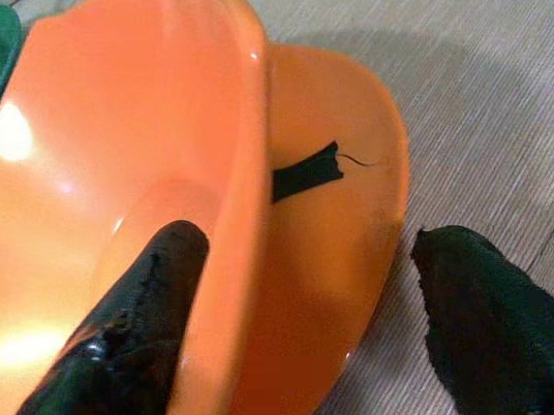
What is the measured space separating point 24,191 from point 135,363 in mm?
157

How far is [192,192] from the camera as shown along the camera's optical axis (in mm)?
166

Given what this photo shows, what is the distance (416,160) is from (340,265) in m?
0.05

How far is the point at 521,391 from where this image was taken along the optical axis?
6.3 centimetres

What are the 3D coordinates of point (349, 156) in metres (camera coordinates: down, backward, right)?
(-0.017, -0.138, 0.024)

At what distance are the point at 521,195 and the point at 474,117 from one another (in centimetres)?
3.4

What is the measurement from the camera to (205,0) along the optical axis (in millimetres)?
104

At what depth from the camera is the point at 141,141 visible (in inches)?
6.66

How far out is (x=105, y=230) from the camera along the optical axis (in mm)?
183

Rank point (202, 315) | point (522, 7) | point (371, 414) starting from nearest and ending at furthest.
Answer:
1. point (202, 315)
2. point (371, 414)
3. point (522, 7)

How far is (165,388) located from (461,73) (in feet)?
0.49

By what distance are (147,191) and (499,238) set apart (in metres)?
0.13

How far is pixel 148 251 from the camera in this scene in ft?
0.27

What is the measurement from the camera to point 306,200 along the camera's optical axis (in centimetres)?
13.3

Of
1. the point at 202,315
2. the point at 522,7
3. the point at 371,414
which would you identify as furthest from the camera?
the point at 522,7

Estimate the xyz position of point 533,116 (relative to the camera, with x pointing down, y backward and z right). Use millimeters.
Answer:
(-30, -137, 84)

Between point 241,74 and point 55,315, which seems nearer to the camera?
point 241,74

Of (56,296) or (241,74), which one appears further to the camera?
(56,296)

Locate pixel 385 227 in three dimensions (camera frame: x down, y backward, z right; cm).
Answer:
(0.6, -12.3, 3.1)

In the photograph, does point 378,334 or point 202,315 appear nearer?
point 202,315

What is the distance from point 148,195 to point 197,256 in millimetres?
103

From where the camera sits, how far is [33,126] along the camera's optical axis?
0.18 m

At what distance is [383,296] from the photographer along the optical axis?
11.8cm
